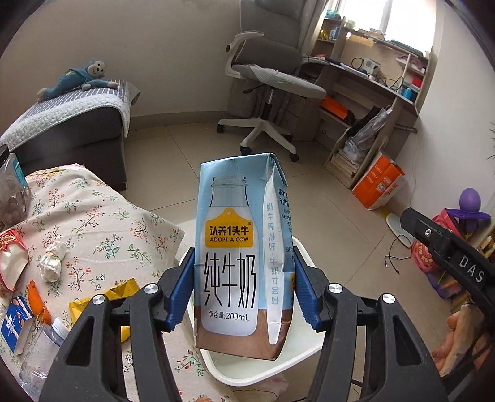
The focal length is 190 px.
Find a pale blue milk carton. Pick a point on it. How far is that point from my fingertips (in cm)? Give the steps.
Where the fingertips would meet: pixel (243, 254), depth: about 13.1 cm
Pale blue milk carton: pixel (244, 275), depth: about 9.3 cm
Ahead = object depth - fingertip depth = 9.3 - 13.1 = -3.8 cm
Right of the fingertips: about 0.1 cm
Down from the fingertips: about 0.1 cm
Distance = sqrt(ahead^2 + right^2 + down^2) = sqrt((-3.8)^2 + 0.1^2 + 0.1^2) = 3.8 cm
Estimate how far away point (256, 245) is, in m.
0.10
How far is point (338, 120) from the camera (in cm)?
116.4
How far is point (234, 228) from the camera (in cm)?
10.0
